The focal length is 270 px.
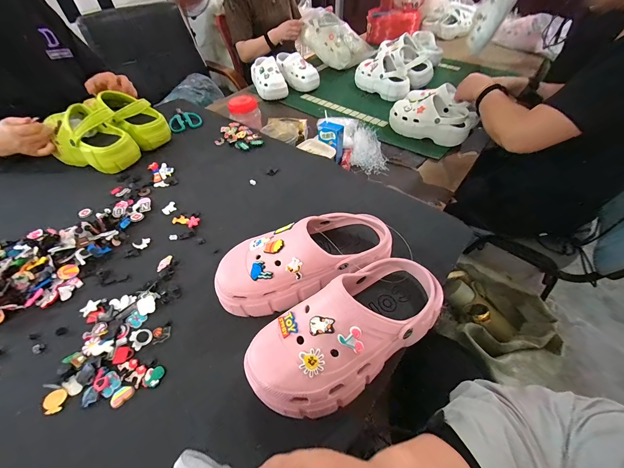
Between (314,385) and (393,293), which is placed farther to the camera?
(393,293)

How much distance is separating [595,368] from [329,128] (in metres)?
1.315

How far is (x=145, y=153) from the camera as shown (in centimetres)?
69.4

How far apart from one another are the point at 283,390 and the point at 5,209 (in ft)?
2.302

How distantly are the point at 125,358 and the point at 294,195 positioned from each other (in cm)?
39.4

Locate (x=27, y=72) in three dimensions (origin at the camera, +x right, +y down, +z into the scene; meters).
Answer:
(-0.750, -0.427, 0.709)

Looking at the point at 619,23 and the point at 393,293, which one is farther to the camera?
the point at 619,23

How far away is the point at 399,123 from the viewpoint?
0.903 metres

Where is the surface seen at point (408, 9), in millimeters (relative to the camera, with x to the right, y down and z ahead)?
(559, -1299, 1557)

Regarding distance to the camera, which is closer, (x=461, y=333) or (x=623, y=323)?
(x=461, y=333)

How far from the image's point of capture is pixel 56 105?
0.776m

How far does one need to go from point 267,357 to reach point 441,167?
2.489 feet

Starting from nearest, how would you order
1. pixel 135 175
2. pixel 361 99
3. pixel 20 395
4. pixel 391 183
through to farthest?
pixel 20 395 < pixel 135 175 < pixel 391 183 < pixel 361 99

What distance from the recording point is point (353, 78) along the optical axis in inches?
48.35

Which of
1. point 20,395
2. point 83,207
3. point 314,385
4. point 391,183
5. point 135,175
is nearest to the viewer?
point 314,385

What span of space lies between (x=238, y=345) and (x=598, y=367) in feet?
4.497

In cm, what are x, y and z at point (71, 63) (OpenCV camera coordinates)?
(-71.5, -50.5, 79.7)

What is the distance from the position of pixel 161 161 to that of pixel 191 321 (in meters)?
0.446

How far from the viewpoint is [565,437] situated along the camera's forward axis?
0.224 meters

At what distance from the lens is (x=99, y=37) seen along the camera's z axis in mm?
1232

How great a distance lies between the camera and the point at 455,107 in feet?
2.888

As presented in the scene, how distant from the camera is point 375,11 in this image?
5.205 ft

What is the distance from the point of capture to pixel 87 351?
36.6 cm
